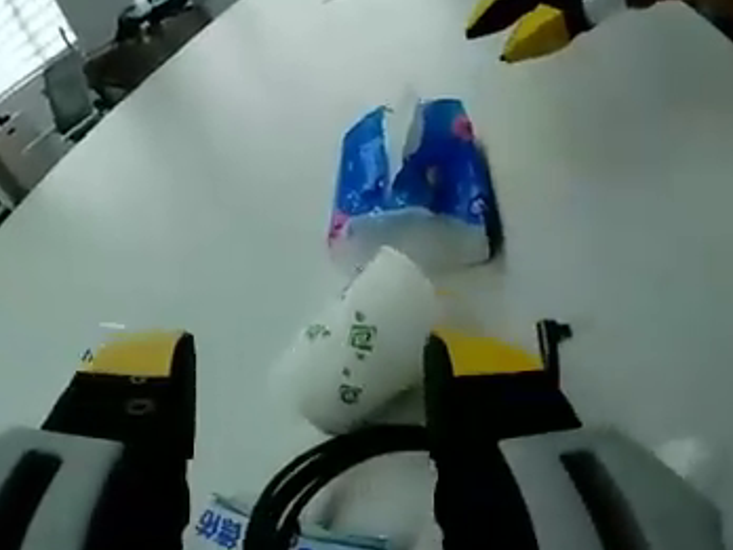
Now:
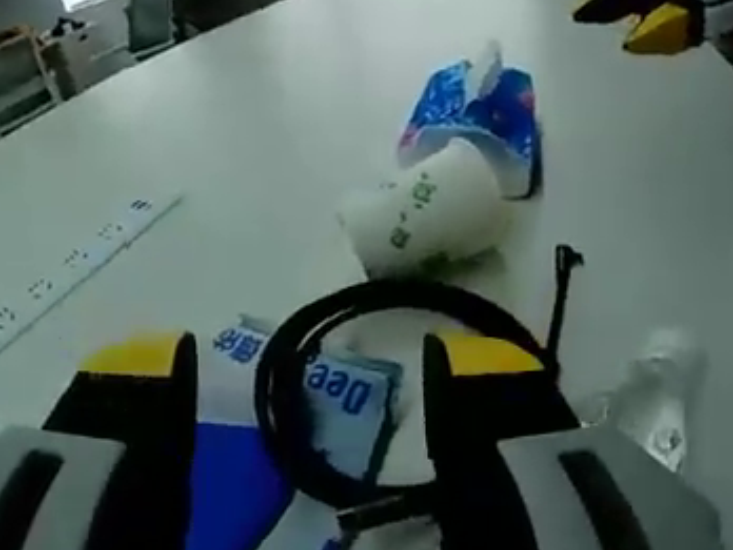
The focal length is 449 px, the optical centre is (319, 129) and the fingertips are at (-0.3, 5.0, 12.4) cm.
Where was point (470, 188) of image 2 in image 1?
[413, 317]
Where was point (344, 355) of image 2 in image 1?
[324, 534]
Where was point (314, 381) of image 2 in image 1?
out of view
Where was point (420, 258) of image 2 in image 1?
[381, 399]
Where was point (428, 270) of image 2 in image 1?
[395, 405]
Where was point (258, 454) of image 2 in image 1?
out of view
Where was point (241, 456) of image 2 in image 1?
out of view
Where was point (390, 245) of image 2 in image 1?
[342, 403]
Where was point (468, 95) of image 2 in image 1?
[392, 164]
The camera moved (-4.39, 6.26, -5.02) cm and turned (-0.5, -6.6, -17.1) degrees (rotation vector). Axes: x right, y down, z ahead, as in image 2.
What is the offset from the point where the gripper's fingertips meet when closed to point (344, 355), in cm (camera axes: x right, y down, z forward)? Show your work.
In image 1: (324, 534)
Lens distortion: too large to triangulate
Depth: about 18.8 cm
Right of the camera: about 1.2 cm
Down from the camera: about 10.4 cm
Offset = (right, down, depth) - fingertips = (1.2, 10.4, 18.8) - (-0.3, 5.0, 12.4) = (1.5, 5.4, 6.4) cm
Would the fingertips close on that exact spot? no
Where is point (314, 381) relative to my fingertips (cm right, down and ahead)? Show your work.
In image 1: out of view, so can't triangulate
Depth: about 17.8 cm
Right of the camera: about -0.2 cm
Down from the camera: about 11.3 cm
Offset = (right, down, depth) - fingertips = (-0.2, 11.3, 17.8) - (-0.3, 5.0, 12.4) = (0.1, 6.3, 5.4) cm
Would the fingertips close on that exact spot? no
